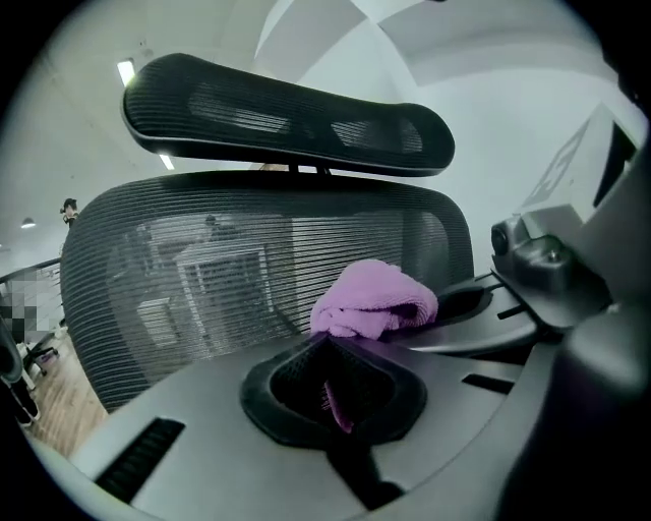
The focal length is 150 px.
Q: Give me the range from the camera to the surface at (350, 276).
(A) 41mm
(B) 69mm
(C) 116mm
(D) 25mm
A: C
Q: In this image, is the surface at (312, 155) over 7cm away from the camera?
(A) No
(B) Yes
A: B
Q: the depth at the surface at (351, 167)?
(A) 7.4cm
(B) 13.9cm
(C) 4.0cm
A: B
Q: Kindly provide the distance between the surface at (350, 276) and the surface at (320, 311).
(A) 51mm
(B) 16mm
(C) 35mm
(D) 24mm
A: C
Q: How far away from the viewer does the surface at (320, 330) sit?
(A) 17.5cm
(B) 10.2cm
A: B
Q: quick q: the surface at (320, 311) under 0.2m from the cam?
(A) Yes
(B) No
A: A
